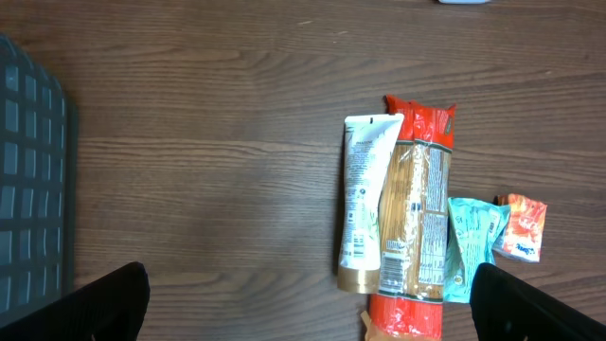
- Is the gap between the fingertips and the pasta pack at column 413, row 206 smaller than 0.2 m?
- No.
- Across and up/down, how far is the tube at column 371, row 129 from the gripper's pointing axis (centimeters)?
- To center the tube at column 371, row 129 on the tool axis, the gripper moves 8.2 cm to the right and 4.7 cm down.
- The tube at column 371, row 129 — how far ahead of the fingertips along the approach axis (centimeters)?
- The approach depth from the fingertips to the tube at column 371, row 129 is about 28.9 cm.
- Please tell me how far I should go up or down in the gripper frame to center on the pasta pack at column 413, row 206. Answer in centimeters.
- In the end effector's frame, the vertical correction needed to align with the pasta pack at column 413, row 206 is 12.4 cm down.
